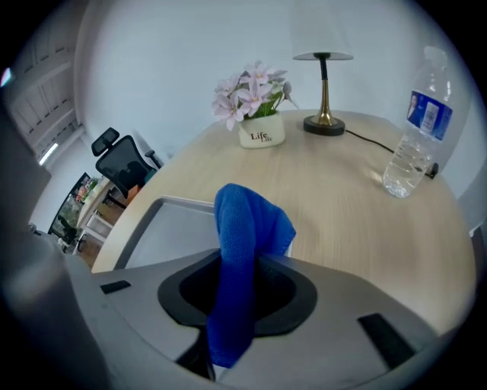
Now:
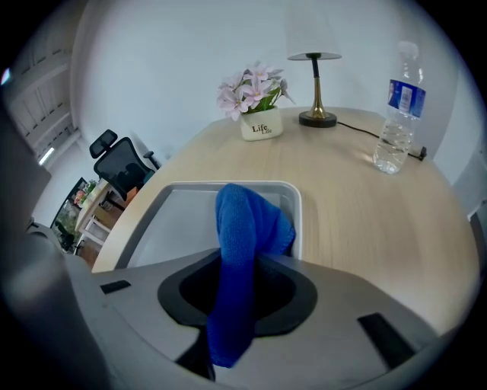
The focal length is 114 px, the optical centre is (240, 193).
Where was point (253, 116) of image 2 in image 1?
[252, 122]
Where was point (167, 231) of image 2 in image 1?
[157, 249]
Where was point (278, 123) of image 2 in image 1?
[279, 131]
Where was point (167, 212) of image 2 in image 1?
[158, 227]
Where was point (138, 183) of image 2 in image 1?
[139, 181]
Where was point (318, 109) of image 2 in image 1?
[325, 115]
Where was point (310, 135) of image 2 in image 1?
[315, 144]
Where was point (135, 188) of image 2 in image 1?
[137, 186]
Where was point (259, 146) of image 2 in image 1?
[257, 156]
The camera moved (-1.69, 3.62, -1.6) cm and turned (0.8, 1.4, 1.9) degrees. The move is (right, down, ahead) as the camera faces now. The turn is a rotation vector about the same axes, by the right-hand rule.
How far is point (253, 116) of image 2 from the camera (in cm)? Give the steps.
Same point in image 1: (252, 122)
Lens distortion: too large to triangulate
Depth: about 26.5 cm
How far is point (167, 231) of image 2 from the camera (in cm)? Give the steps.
Same point in image 1: (157, 249)
Lens distortion: too large to triangulate
Depth: about 16.4 cm
